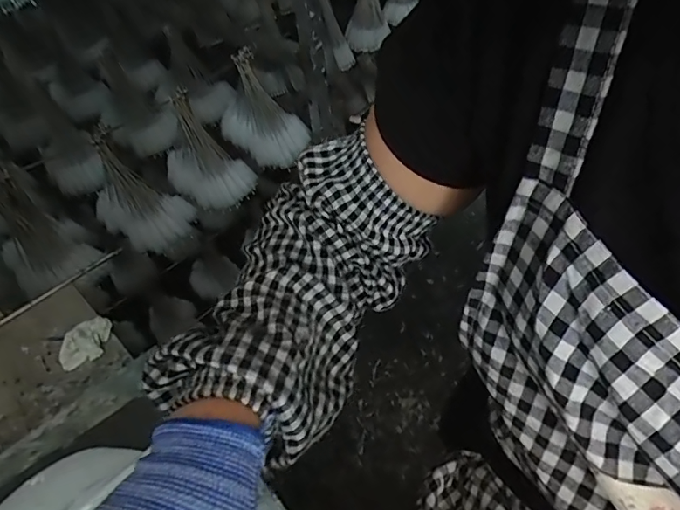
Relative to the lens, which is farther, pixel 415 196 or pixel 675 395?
pixel 415 196

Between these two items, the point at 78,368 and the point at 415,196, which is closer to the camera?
the point at 415,196

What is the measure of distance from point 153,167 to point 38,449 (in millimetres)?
688

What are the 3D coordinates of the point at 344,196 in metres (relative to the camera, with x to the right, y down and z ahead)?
(0.003, -0.041, 0.348)

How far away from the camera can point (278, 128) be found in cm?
91.3

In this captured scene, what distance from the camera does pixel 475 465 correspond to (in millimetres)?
456

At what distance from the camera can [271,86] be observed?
1005 mm

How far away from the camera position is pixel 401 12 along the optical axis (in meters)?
1.167

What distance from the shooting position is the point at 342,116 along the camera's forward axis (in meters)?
1.403

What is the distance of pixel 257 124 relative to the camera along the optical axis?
3.066ft

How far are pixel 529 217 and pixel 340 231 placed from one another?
5.77 inches

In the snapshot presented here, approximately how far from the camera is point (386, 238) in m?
0.362

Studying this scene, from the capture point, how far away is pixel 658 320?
20.7 centimetres

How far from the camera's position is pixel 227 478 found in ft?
0.690

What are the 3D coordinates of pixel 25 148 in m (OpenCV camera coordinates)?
(-0.757, -0.257, 1.189)

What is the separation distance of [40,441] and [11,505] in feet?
0.188

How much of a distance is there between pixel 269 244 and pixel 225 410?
0.467 feet

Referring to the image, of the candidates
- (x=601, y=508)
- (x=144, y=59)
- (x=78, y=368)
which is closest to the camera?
(x=601, y=508)

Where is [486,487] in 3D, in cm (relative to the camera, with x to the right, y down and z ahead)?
(12.5, 19.9, 42.3)

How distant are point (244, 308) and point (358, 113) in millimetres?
1272

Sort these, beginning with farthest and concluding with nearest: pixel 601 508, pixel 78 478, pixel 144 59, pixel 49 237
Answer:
pixel 144 59, pixel 49 237, pixel 78 478, pixel 601 508

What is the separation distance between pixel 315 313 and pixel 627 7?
0.748ft

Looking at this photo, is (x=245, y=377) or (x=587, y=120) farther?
(x=245, y=377)
